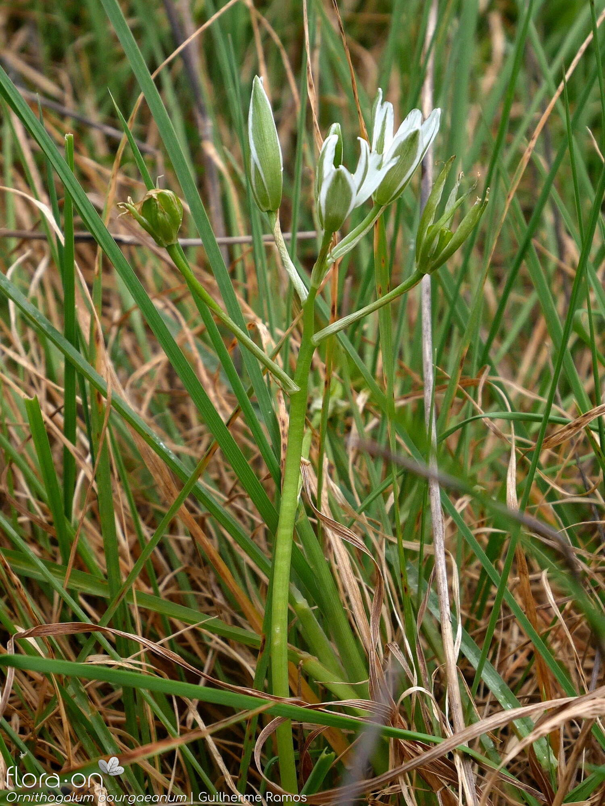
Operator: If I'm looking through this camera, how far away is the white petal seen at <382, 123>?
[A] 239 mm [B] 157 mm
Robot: [B] 157 mm
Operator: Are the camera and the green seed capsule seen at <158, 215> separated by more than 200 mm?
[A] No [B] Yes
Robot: [A] No
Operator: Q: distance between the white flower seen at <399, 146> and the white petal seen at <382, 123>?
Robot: 10 mm
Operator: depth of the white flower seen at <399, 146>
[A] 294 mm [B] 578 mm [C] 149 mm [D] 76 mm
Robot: [C] 149 mm
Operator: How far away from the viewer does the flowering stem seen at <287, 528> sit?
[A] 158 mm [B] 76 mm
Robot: [A] 158 mm
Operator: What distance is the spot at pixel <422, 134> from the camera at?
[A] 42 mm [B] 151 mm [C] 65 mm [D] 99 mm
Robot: [B] 151 mm
